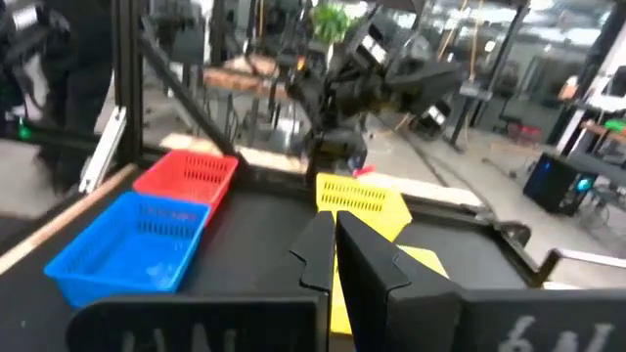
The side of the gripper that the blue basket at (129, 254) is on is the left.
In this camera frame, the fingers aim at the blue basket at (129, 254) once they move down.
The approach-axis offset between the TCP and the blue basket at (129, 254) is 0.23 m.
